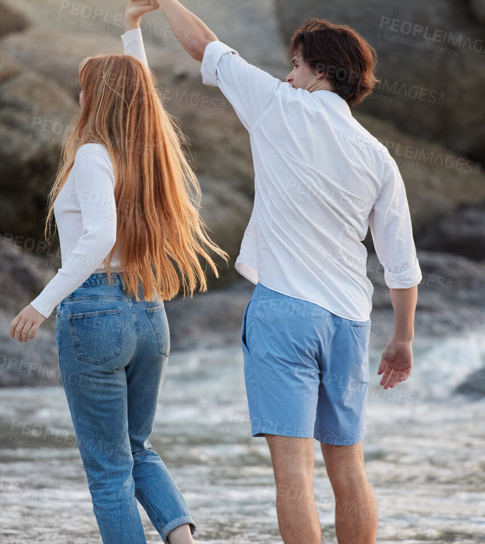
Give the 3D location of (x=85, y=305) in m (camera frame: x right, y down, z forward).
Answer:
(-0.47, 0.10, 3.12)

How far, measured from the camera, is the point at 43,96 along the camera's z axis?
1353cm

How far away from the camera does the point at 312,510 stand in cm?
307

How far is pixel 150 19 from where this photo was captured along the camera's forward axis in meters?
24.6

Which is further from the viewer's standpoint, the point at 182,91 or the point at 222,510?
the point at 182,91

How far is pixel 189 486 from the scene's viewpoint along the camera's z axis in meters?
5.29

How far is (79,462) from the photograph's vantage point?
19.3 feet

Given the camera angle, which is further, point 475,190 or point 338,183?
point 475,190

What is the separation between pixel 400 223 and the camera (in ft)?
10.6

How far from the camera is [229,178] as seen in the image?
14.6 meters

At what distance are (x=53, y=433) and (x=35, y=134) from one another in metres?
6.80

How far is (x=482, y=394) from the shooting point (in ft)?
28.1

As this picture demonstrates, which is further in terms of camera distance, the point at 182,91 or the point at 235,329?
the point at 182,91

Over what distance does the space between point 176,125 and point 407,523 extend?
2.05 m

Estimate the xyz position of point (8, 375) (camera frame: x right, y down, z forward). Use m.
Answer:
(-2.09, 0.93, 9.30)

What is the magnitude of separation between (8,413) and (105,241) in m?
4.95

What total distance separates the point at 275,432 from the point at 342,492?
0.33 m

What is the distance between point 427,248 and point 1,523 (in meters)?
11.5

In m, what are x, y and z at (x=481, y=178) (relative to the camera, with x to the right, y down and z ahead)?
(3.75, -1.46, 16.45)

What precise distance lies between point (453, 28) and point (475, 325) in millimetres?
6056

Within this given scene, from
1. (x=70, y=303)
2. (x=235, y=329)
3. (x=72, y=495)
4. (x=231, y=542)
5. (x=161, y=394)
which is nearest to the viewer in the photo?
(x=70, y=303)

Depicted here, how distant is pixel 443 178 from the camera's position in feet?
53.0

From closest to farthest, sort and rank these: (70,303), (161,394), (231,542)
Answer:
1. (70,303)
2. (231,542)
3. (161,394)
